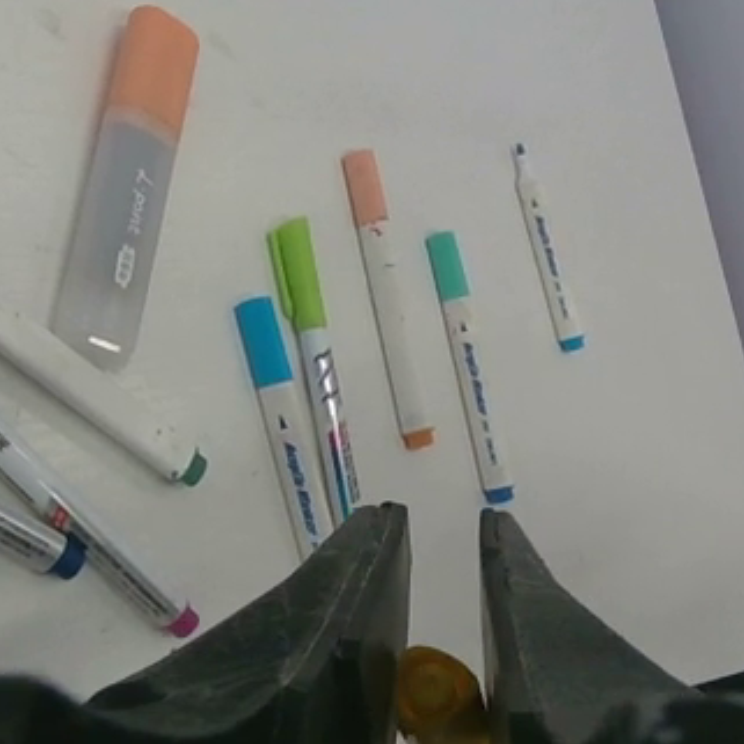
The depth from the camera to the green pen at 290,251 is 32.5 centimeters.
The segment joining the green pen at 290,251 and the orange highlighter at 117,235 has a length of 7.4 centimeters.
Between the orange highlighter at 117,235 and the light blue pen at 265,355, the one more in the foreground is the orange highlighter.
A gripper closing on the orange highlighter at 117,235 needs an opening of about 2.2 centimeters.
